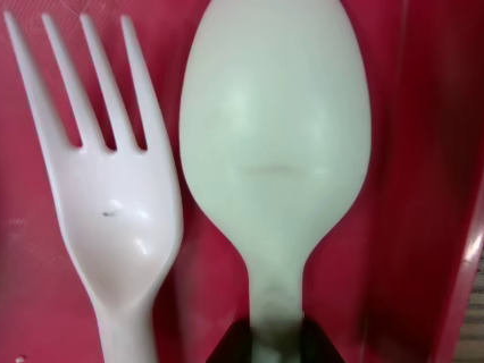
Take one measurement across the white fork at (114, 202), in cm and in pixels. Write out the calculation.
Real size ≈ 2.5 cm
Endpoints: (58, 217), (178, 186)
Apparent size = √((178 − 58)² + (217 − 186)²) = 124 px
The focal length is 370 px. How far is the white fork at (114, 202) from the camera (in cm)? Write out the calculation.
Depth = focal length × real size ÷ apparent size = 370 × 2.5 ÷ 124 = 7.5 cm
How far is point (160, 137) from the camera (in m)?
0.068
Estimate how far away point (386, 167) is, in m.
0.078
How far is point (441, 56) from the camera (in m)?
0.064
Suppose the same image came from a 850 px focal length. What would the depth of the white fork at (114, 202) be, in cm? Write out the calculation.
Depth = focal length × real size ÷ apparent size = 850 × 2.5 ÷ 124 = 17.1 cm
